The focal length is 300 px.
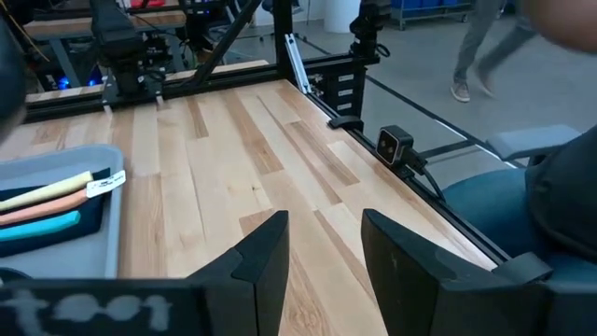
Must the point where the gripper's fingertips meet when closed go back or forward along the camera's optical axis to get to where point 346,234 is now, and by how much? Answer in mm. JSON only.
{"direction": "forward", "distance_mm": 247}

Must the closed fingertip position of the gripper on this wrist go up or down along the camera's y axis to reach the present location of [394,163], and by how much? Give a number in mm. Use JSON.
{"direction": "up", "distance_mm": 30}

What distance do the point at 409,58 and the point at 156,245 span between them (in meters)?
3.858

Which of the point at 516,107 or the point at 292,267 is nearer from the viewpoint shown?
the point at 292,267

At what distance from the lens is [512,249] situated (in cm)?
57.9

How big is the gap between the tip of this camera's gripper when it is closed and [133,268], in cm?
29.9

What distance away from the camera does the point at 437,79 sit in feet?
9.955

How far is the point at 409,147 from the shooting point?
429mm

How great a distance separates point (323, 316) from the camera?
0.278 metres

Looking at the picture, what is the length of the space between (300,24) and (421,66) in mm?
2155

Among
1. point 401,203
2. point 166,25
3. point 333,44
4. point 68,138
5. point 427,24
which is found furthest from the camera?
point 427,24

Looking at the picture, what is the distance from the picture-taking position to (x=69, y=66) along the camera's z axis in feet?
5.387

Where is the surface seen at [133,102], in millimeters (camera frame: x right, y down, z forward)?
(-369, -153, 664)

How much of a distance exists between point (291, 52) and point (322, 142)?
0.310 m

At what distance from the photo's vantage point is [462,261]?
0.068 m

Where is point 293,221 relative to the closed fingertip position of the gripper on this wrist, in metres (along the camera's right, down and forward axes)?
(-0.019, 0.043, 0.266)

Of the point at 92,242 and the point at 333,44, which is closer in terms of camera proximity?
the point at 92,242

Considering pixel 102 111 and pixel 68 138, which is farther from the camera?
pixel 102 111

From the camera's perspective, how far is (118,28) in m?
0.580

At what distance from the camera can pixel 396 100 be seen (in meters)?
2.713

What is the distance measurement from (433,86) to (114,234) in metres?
3.102

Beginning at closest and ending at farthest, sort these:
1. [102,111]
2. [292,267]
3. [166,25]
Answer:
[292,267] < [102,111] < [166,25]

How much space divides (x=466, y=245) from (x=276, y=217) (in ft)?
1.042

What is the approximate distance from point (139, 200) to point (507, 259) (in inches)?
18.01

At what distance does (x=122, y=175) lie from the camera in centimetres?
41.2

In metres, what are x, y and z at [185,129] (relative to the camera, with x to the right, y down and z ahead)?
(-0.219, -0.080, 0.574)

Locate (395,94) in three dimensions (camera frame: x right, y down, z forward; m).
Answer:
(0.871, -0.703, 2.776)
